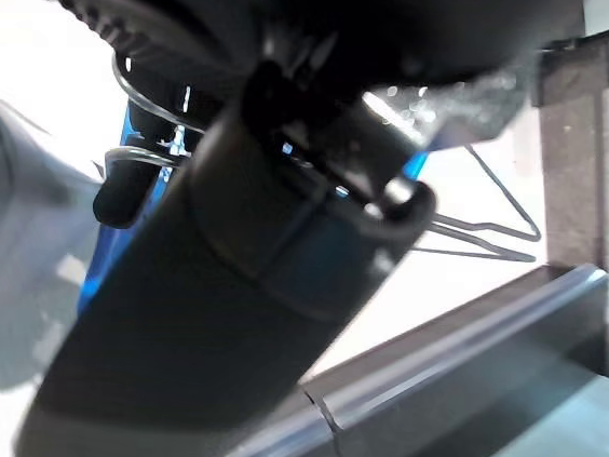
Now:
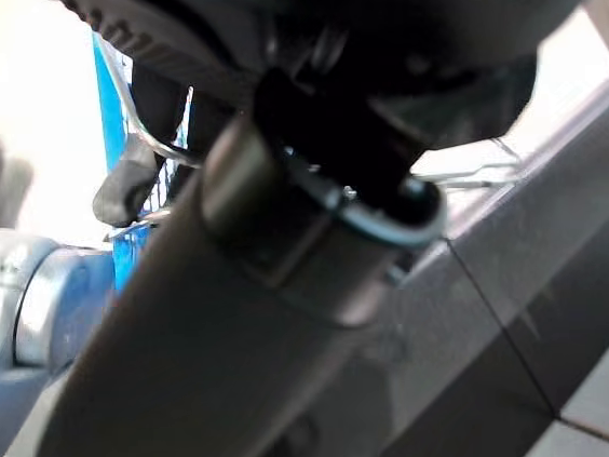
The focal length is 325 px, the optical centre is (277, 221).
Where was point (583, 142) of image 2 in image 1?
[492, 361]
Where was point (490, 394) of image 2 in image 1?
out of view
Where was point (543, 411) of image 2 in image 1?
out of view
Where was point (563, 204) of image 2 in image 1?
[454, 410]
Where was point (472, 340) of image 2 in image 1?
out of view
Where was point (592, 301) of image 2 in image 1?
out of view
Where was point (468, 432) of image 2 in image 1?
out of view
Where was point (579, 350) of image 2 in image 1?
out of view
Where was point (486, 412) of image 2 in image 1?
out of view
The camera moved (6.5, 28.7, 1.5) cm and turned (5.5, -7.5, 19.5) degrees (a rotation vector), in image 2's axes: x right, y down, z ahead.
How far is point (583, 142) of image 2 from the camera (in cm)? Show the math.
In image 1: (492, 361)
Lens distortion: small
Without the rotation = (492, 361) rotated by (-5.5, 7.5, -19.5) degrees = (617, 316)
Disparity in y = 316 - 142 = 174 px
Pixels from centre = 316 - 221 = 95 px
Depth = (focal length · move down - pixels from centre · move ahead) / disparity = (325 · 28.7 - 95 · 1.5) / 174 = (9327.5 - 142.5) / 174 = 9185 / 174 = 52.8 cm
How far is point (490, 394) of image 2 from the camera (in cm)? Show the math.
In image 1: out of view, so can't triangulate
Depth ≈ 43.9 cm
